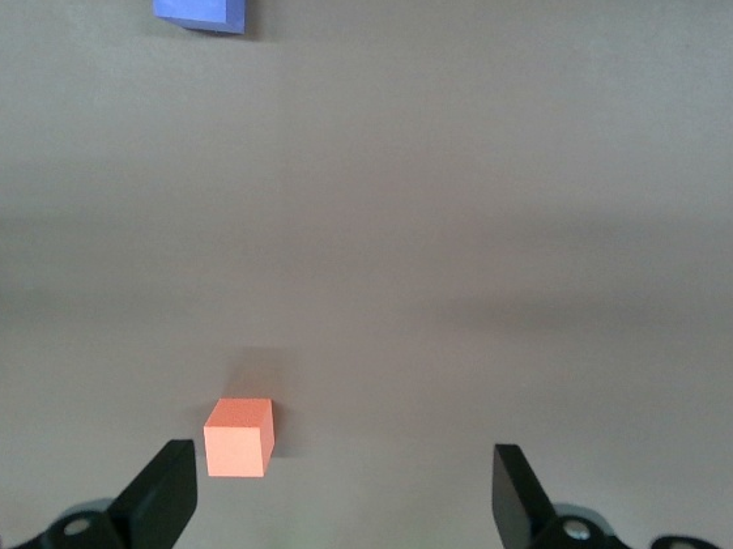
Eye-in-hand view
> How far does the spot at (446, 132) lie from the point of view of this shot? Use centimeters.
49.7 cm.
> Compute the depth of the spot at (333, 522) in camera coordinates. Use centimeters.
65.0 cm.
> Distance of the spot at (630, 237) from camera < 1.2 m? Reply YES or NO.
YES.
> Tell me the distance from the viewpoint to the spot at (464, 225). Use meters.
0.525 m.
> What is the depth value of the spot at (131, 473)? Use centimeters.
63.2 cm.
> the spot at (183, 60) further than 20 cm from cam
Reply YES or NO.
YES.
